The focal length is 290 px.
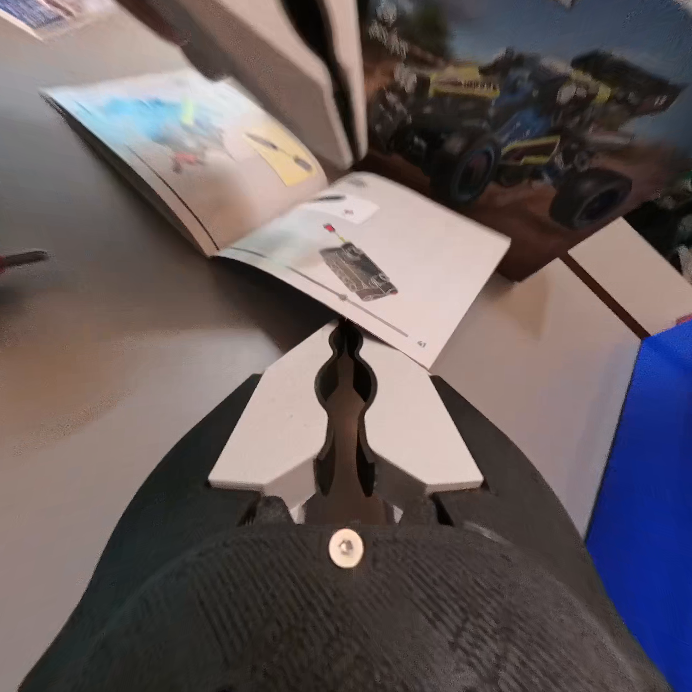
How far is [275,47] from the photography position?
0.076m

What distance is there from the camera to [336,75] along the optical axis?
0.088 meters

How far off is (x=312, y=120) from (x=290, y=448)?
0.324 ft

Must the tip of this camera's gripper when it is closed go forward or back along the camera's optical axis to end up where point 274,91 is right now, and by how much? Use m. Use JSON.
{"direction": "back", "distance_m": 0.068}

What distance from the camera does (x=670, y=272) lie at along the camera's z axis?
35.4 cm

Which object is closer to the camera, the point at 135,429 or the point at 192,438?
the point at 192,438

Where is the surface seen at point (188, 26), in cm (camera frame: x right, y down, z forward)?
(-4.0, -8.2, 7.4)

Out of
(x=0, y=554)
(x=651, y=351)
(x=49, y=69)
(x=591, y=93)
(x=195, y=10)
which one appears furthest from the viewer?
(x=651, y=351)

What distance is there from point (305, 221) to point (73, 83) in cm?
17.2

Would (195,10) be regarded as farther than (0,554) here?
No

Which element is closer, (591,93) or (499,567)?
(499,567)

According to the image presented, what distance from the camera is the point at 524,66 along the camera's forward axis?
0.482 feet

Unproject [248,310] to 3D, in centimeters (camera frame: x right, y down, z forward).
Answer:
(-5.3, -2.0, 16.0)

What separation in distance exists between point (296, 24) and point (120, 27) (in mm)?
226

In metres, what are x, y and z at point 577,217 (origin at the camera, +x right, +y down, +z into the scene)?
(0.148, -0.082, 0.185)

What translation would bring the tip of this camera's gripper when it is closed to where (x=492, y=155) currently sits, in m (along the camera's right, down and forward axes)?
(0.092, -0.105, 0.029)

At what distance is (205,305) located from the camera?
0.153 metres

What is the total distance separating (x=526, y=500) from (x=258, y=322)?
138 millimetres

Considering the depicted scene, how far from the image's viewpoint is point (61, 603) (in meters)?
0.098

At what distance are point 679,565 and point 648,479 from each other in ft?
0.176

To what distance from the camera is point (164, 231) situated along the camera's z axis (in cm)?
16.0

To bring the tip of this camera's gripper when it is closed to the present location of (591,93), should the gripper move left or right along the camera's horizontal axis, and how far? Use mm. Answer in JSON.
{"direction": "right", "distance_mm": 121}

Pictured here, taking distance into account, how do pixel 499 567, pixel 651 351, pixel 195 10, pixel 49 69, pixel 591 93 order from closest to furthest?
pixel 499 567, pixel 195 10, pixel 591 93, pixel 49 69, pixel 651 351

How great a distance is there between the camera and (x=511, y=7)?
135 mm

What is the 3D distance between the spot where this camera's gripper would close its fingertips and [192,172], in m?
0.122

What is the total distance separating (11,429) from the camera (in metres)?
0.110

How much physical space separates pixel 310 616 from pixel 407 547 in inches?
0.72
